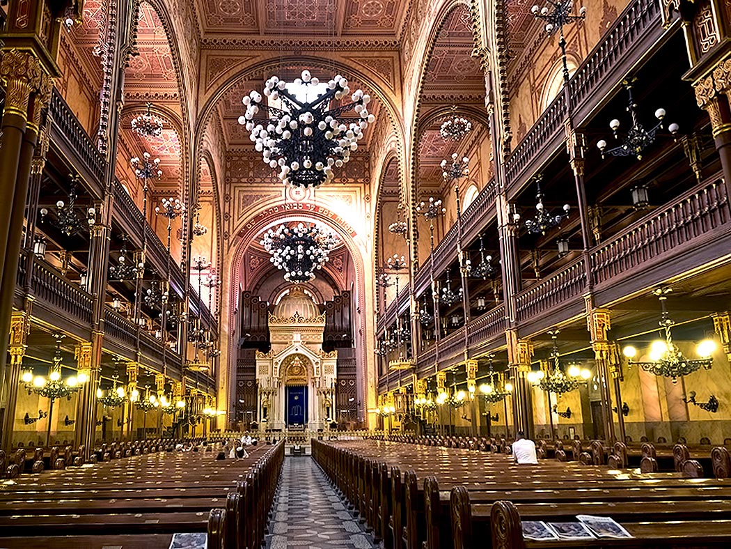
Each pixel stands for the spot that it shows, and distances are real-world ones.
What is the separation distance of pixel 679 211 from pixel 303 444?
27.4m

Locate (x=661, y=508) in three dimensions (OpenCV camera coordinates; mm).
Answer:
(1767, 1398, 3273)

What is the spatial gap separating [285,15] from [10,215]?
19.8 meters

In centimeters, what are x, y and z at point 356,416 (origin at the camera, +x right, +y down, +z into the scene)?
(-64, 959, 3716)

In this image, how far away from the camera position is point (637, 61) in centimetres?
894

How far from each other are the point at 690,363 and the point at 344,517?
6312mm

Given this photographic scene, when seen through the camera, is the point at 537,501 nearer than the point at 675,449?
Yes

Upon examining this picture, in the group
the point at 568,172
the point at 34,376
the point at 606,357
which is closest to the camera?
the point at 606,357

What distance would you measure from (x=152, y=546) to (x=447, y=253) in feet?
59.0

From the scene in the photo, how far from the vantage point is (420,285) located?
77.7 ft

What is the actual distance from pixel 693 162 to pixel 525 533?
11.0 meters

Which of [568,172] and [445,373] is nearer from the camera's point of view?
[568,172]

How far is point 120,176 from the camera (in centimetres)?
2475

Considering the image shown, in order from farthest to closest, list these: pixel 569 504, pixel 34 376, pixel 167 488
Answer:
1. pixel 34 376
2. pixel 167 488
3. pixel 569 504

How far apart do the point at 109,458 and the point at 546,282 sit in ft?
33.5

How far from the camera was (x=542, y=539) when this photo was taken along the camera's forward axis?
8.27 feet

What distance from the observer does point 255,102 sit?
1465 cm

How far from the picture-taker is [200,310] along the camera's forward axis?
26.2 meters

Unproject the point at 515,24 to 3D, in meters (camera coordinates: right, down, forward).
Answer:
(5.29, -8.82, 19.33)

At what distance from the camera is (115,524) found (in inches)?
126

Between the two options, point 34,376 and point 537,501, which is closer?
point 537,501

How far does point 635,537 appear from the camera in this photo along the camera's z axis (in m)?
2.48

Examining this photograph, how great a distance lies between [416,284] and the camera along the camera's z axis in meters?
24.1
